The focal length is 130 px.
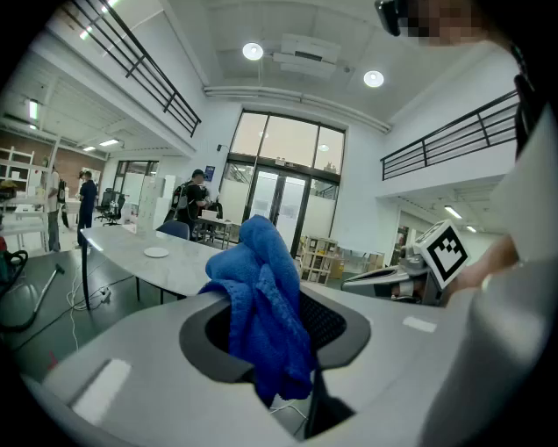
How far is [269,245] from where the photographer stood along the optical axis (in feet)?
0.340

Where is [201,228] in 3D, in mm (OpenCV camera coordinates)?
(-1986, 140, 3095)

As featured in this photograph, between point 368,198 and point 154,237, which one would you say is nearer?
point 154,237

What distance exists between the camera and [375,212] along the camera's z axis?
11.859ft

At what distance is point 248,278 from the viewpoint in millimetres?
96

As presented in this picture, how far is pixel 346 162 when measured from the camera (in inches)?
143.44

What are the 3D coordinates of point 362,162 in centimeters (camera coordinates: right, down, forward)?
(264.8, -192.6, 356.3)

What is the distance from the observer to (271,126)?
12.241 ft

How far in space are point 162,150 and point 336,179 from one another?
5757 mm

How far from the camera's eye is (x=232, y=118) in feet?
11.119

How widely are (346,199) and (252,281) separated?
13.366 ft

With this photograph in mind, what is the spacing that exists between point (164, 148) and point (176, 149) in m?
1.112

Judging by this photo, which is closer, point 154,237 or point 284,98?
point 154,237

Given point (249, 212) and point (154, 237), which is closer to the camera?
point (154, 237)

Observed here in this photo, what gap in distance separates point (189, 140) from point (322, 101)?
4.172 m

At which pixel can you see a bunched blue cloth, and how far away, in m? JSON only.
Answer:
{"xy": [261, 300], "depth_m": 0.089}

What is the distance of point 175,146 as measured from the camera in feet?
8.503

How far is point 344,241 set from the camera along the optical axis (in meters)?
3.588
